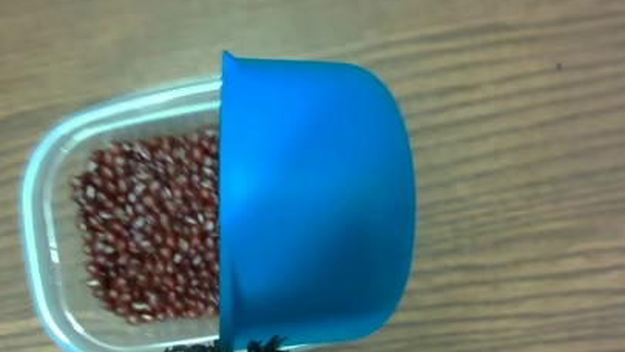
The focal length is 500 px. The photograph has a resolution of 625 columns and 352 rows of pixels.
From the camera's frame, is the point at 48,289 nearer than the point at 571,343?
Yes

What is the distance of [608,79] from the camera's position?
0.973 feet

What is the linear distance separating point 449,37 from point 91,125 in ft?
0.648

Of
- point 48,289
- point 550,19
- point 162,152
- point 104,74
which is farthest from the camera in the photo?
point 550,19

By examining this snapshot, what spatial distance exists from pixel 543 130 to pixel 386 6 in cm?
10.9

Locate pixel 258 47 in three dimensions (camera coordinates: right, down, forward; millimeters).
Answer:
(-31, -72, 283)

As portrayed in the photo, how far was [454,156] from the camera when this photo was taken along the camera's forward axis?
11.28 inches

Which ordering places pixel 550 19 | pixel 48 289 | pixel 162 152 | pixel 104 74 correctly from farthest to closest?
1. pixel 550 19
2. pixel 104 74
3. pixel 162 152
4. pixel 48 289

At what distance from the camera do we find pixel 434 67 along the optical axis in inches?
11.39

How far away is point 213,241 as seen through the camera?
24.4 centimetres

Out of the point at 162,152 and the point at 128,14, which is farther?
the point at 128,14

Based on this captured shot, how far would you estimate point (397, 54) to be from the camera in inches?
11.35

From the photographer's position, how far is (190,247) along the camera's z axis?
241 millimetres

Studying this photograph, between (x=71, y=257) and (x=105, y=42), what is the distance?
129mm

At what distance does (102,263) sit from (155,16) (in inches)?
5.64

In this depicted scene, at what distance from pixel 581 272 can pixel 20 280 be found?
308 mm

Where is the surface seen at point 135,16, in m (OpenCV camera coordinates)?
(-0.102, -0.092, 0.278)

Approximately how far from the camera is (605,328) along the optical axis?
28.6cm

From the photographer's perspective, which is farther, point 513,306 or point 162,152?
point 513,306

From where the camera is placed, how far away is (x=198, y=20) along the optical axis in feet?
0.922

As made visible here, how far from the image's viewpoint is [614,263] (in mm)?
289

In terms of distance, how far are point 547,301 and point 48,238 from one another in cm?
25.5

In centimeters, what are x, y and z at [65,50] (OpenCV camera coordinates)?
(-14.2, -7.3, 27.4)
